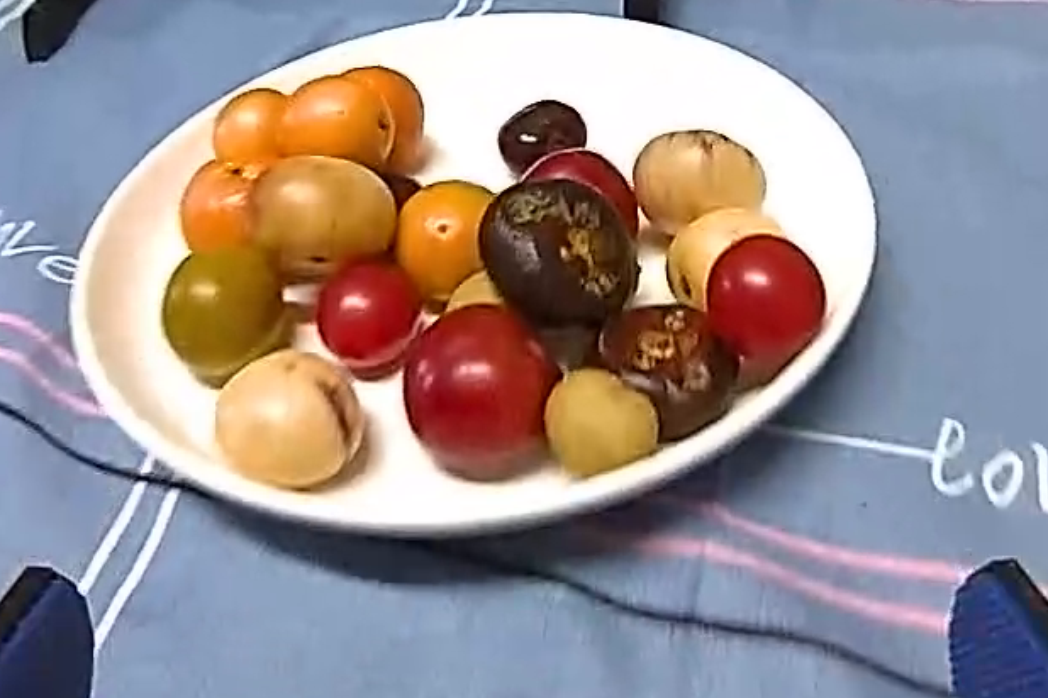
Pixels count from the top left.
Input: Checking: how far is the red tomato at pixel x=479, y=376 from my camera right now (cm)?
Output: 25.7 centimeters
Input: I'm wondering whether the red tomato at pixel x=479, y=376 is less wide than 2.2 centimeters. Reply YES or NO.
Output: NO
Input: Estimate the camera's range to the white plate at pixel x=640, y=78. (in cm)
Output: 39.5 centimeters
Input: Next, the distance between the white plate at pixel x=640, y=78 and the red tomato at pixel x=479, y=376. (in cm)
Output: 18.0 centimeters
